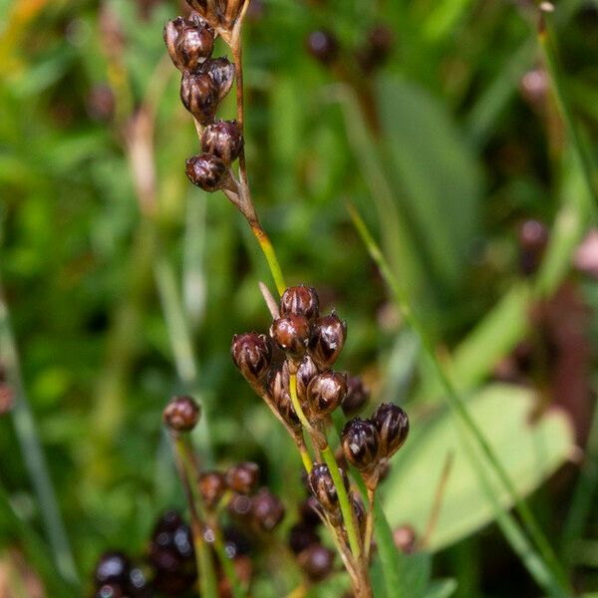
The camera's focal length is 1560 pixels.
Distance of the dark red seed capsule at (327, 340) from the lens in millimeters? Digits only.
93
The shiny brown capsule at (326, 490) — depth in millimeters? Digits only.
95
please estimate depth for the green stem at (458, 403)
(in millimeters) Digits only.
126
